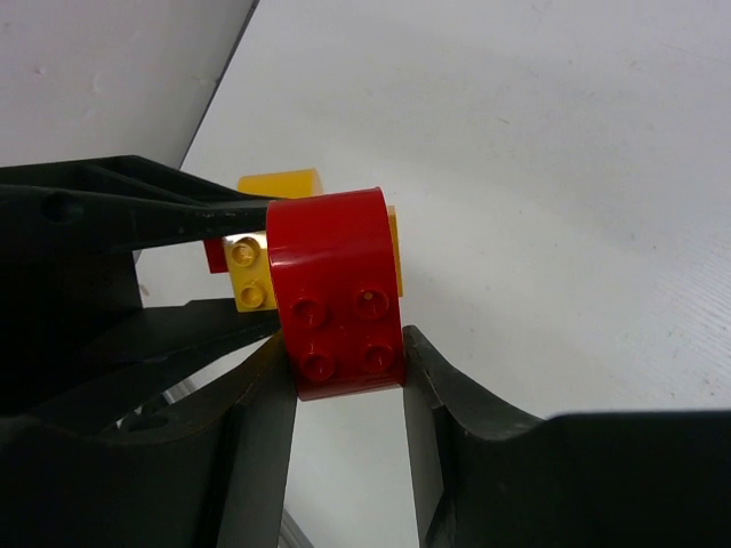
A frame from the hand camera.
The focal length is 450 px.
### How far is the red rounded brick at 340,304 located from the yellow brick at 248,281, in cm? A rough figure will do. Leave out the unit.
6

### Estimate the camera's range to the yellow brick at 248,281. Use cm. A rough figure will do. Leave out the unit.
17

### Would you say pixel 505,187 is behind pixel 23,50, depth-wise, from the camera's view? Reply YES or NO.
NO.

